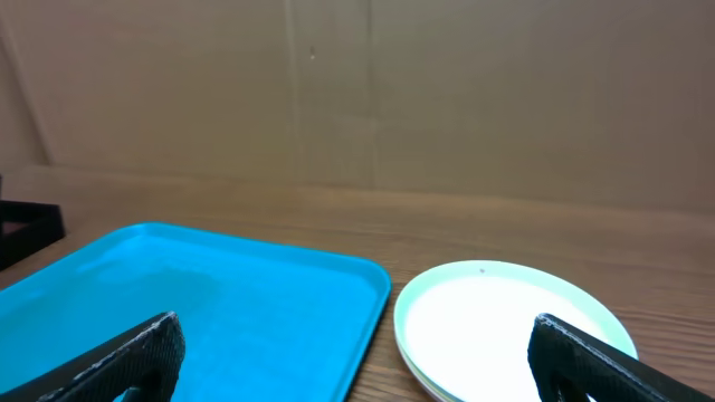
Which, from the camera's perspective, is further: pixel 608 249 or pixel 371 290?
pixel 608 249

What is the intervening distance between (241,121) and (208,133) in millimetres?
83

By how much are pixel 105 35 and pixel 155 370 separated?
830mm

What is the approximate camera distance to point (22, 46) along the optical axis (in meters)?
0.761

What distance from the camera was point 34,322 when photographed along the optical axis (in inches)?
14.62

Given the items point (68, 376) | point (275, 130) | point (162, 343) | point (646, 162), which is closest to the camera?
point (68, 376)

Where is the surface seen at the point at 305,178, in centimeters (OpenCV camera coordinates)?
(-9.1, -4.0, 68.1)

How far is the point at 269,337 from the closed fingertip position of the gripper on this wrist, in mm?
269

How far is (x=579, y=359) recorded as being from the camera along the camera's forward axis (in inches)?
2.91

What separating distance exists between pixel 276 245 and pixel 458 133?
12.96 inches

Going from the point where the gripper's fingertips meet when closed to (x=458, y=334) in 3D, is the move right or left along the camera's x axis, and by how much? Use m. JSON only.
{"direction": "right", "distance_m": 0.093}

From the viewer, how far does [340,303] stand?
0.373 meters

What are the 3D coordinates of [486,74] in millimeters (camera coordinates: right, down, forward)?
(194, -184, 529)

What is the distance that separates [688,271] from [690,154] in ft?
0.648

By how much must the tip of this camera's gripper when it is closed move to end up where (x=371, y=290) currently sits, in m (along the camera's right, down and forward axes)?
(0.018, 0.062, 0.291)

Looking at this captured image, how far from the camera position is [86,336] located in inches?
13.72

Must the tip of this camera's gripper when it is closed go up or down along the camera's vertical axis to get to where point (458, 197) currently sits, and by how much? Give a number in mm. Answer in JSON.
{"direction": "up", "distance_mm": 39}

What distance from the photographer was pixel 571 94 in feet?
1.664

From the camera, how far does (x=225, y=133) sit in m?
0.696

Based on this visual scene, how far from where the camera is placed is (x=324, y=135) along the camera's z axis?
0.639 meters

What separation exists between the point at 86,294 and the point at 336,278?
28.6 cm

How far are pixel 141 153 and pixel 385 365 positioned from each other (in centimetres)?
72.1

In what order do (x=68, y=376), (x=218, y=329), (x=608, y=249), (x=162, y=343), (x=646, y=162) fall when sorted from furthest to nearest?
(x=646, y=162) → (x=608, y=249) → (x=218, y=329) → (x=162, y=343) → (x=68, y=376)

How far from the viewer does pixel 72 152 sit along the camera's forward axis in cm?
83.9

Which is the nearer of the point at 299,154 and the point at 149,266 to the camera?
the point at 149,266

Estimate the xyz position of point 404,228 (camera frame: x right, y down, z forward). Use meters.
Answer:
(0.071, 0.040, 0.510)

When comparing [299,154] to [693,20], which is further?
[299,154]
